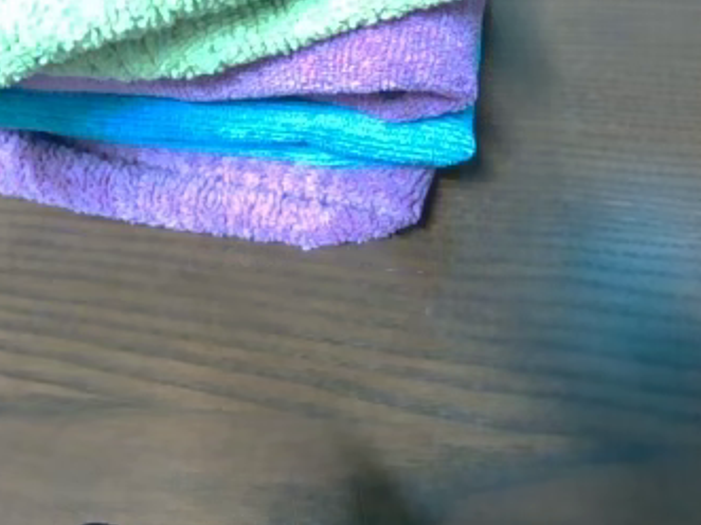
true distance the spot at (x=509, y=261) to the spot at (x=691, y=500)	8 cm
depth at the spot at (x=229, y=227)	22 cm
depth offset the spot at (x=488, y=183) relative to the spot at (x=691, y=500)	6 cm
